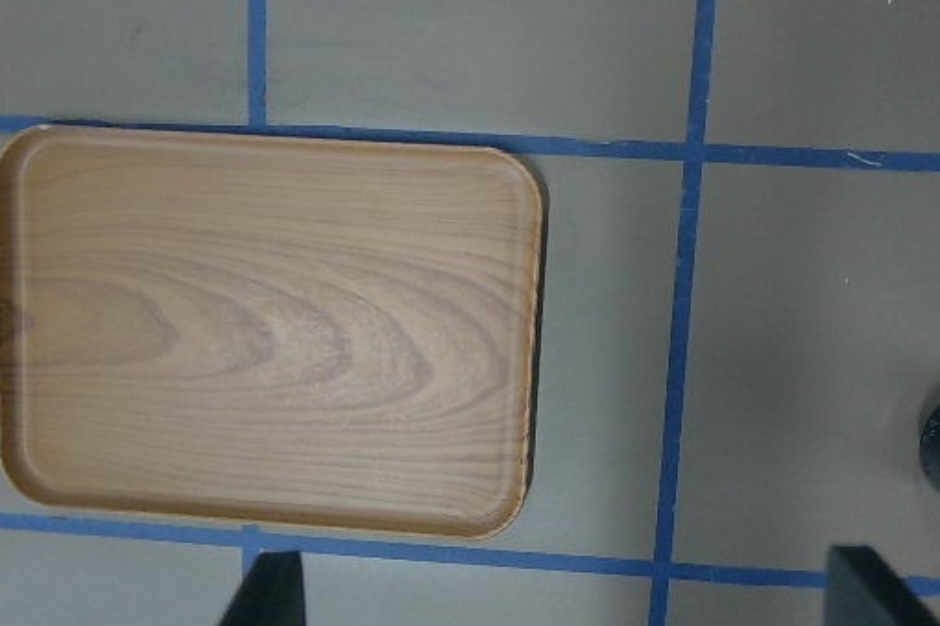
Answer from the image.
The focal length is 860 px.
Q: If the gripper were to line up with the tray at [272, 329], would it shift left or right?
A: left
Q: Estimate depth: the tray at [272, 329]. In inches, please.
A: 19.5 inches
